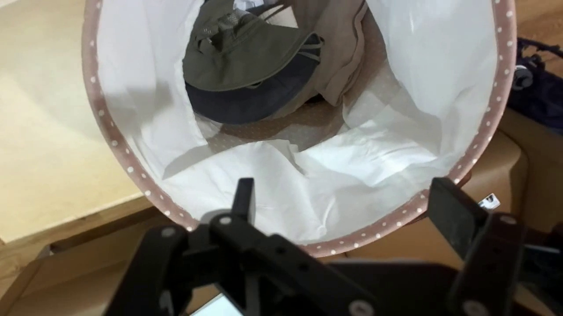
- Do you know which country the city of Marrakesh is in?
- Morocco
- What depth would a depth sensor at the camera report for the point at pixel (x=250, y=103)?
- I'd estimate 18.7 inches.
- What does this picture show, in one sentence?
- It shows a view from above of an open, white-lined fabric container holding a few dark and brown fabric items, with a black gripper in the foreground.
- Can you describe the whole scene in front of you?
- I'm looking down into a round, white-lined fabric container with a pinkish-brown rim covered in pale dots, and some hats or folded fabric items lie inside it. My black gripper is at the bottom of the view. Around the container there are a pale wooden surface, some brown cardboard and a dark item at the right.
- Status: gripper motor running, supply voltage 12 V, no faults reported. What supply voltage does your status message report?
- The reported supply voltage is 12 V.
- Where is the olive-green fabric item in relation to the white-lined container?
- The olive-green fabric item is inside the white-lined container.
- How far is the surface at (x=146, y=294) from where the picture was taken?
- About 3.2 inches from the camera.
